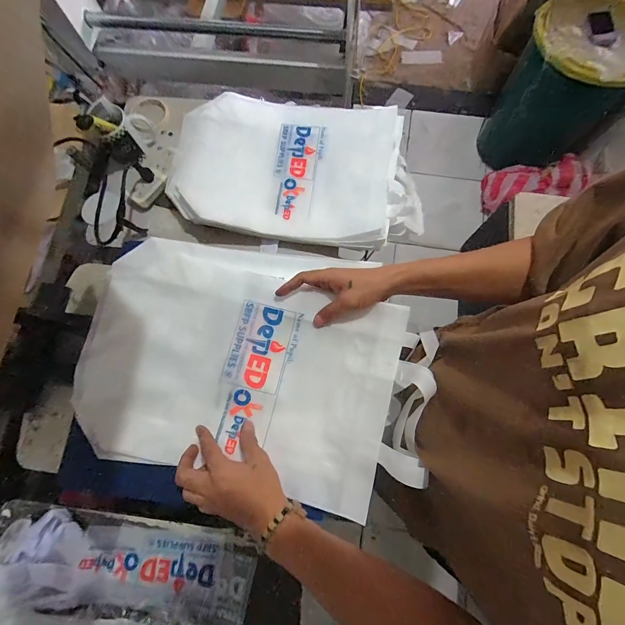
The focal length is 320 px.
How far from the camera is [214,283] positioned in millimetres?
489

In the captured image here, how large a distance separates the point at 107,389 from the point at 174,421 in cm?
10.4

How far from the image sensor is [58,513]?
0.539m

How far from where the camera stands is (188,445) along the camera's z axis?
0.441m

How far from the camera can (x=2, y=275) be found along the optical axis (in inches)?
23.62

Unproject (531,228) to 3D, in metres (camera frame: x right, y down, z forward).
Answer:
(0.779, -0.298, 1.121)

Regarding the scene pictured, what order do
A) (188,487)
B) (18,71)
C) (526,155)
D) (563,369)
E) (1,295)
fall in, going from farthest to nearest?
(526,155), (18,71), (1,295), (188,487), (563,369)

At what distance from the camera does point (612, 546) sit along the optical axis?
0.172 metres

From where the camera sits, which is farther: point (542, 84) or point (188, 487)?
point (542, 84)

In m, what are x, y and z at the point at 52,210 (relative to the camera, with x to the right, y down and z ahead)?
(-0.568, -0.223, 0.690)

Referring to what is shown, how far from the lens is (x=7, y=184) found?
653mm

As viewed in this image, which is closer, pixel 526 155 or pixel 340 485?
pixel 340 485

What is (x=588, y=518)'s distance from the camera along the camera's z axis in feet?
0.616

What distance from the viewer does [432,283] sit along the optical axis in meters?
0.424

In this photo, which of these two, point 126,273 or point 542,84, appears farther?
point 542,84

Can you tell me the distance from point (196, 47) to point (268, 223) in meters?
0.625

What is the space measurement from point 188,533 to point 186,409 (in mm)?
252

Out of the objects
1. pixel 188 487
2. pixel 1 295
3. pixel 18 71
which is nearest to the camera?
pixel 188 487

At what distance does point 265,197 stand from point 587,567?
0.652 m

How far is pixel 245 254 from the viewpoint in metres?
0.505

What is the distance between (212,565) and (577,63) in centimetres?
166.7

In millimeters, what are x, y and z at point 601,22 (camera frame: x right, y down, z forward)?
(980, -983, 1069)

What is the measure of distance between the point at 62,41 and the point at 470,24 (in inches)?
78.73
